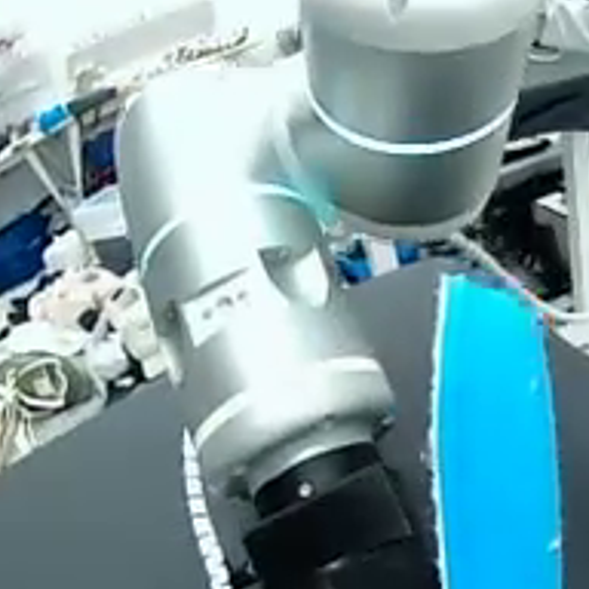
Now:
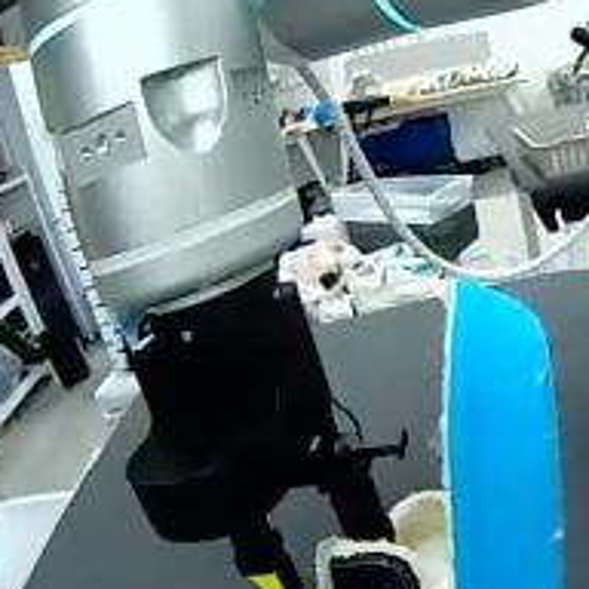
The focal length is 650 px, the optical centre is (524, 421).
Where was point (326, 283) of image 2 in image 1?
[86, 324]
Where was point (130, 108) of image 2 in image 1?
moved
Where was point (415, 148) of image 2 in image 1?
hidden
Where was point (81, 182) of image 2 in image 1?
moved
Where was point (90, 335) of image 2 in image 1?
out of view
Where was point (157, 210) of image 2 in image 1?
moved
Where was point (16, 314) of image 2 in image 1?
out of view
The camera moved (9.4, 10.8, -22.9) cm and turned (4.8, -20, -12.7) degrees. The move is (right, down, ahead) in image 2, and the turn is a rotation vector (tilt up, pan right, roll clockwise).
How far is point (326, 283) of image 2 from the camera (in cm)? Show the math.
Match in image 1: (86, 324)
Lens distortion: too large to triangulate
Depth by eye ≈ 154.8 cm
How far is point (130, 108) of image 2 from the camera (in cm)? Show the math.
Match in image 1: it moved, so can't triangulate
Depth by eye ≈ 18.2 cm
